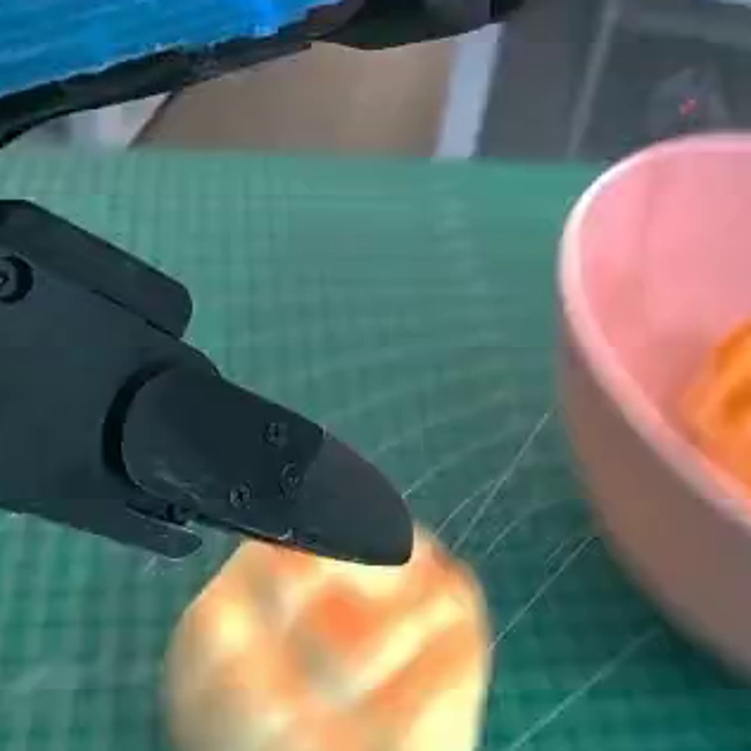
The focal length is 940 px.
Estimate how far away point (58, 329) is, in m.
0.09
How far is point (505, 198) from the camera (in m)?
0.45
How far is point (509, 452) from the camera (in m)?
0.32
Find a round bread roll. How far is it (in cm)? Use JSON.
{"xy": [329, 680], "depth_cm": 20.6}
